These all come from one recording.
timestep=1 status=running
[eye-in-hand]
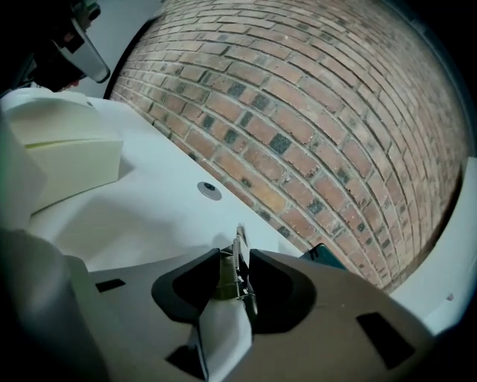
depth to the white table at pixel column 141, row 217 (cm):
10.4
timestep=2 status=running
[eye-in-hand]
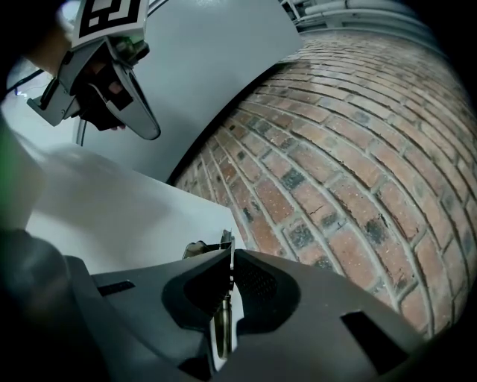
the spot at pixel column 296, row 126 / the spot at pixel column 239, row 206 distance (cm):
26.2
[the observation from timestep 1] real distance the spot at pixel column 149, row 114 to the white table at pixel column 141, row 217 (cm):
47.7
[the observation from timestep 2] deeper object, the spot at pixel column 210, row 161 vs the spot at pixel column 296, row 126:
spot at pixel column 210, row 161
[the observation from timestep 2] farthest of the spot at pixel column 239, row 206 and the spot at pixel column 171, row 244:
spot at pixel column 239, row 206
